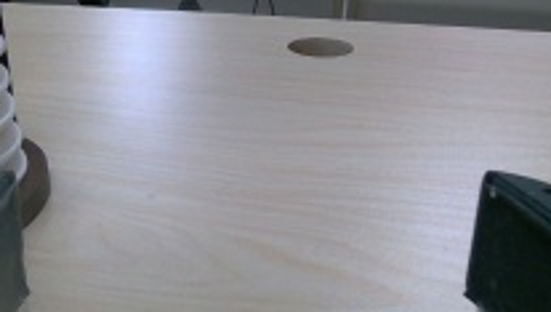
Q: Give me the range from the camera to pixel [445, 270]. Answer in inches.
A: 8.5 in
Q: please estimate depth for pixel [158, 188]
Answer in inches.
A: 10.1 in
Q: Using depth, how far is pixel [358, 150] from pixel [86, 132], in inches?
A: 5.6 in
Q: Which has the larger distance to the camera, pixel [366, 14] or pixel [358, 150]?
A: pixel [366, 14]
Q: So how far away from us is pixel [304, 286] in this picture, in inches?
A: 8.0 in
